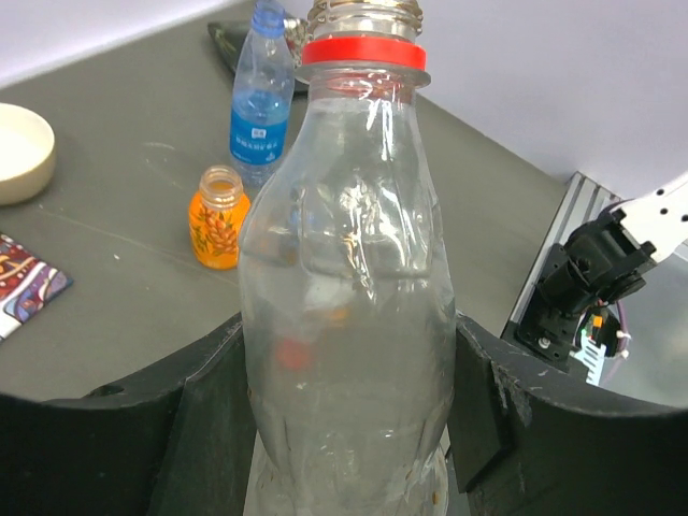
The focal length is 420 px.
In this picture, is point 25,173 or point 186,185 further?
point 186,185

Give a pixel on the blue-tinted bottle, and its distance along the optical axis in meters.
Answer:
[261, 97], 0.449 meters

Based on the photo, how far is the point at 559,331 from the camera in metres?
0.532

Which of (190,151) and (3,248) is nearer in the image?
(3,248)

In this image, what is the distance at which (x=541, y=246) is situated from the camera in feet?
2.086

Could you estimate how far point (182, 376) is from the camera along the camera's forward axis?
0.084 metres

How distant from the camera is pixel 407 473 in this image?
0.339 ft

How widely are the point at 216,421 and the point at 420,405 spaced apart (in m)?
0.047

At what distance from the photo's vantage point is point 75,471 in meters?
0.053

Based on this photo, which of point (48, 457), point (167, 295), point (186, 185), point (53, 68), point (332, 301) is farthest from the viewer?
point (53, 68)

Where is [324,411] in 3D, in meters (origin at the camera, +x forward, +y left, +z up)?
(0.093, 0.006, -0.034)

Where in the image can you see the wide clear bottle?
(349, 323)

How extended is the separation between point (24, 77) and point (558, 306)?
2.537 feet

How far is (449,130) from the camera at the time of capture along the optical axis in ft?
2.443

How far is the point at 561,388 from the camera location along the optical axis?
0.075m

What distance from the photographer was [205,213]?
408 mm

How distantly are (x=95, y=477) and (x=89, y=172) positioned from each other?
0.544 meters

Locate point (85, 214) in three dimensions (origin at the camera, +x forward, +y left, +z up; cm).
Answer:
(47.0, 29.8, 5.0)

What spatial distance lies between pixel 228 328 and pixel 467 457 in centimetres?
7.3
